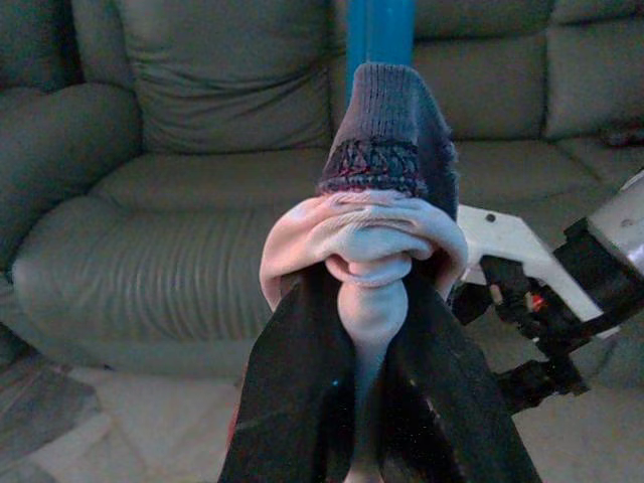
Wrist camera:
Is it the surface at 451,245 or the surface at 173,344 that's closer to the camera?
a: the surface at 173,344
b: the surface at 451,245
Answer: b
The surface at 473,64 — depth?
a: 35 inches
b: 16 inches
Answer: a
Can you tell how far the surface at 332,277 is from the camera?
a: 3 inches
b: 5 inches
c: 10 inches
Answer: a
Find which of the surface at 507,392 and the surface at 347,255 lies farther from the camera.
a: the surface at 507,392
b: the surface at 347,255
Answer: a
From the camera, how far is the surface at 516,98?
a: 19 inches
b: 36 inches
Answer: b
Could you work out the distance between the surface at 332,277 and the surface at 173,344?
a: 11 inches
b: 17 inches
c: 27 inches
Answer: c
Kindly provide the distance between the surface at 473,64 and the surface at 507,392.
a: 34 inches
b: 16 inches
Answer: a
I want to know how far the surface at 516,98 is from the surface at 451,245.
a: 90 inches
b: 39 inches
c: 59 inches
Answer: b
